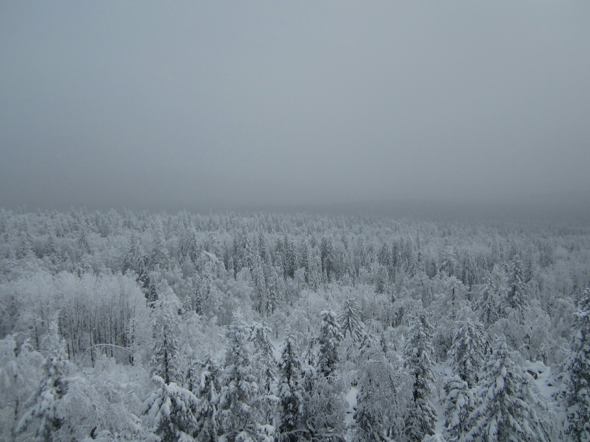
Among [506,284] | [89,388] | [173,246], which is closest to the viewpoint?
[89,388]

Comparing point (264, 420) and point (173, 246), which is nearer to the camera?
point (264, 420)

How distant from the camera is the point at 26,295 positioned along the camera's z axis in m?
33.4

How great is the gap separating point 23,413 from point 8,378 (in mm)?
3483

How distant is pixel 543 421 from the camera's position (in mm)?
10984

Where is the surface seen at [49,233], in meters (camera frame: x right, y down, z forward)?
(-62.11, 3.12, 70.38)

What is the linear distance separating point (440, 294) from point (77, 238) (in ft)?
266

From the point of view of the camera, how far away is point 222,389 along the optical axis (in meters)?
10.9

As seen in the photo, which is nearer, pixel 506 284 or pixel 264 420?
pixel 264 420

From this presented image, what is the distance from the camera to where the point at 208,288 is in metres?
51.0

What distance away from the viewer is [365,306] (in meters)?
52.9

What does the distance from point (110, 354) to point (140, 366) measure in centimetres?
1568

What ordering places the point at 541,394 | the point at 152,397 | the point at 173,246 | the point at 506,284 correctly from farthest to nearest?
the point at 173,246
the point at 506,284
the point at 541,394
the point at 152,397

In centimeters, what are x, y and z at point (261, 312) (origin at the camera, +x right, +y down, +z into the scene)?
(-703, 1917, 5803)

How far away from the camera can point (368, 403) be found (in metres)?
12.1

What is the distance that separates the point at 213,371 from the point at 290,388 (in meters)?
3.49

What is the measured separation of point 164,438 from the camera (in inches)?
358

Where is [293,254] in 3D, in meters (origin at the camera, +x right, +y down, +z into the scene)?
(-0.46, 9.25, 76.38)

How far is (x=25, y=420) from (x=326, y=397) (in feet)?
31.9

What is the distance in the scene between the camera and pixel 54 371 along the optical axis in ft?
26.9

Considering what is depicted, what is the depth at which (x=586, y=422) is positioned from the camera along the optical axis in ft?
41.2

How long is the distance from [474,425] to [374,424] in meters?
4.58

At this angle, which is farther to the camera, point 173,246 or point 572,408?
point 173,246
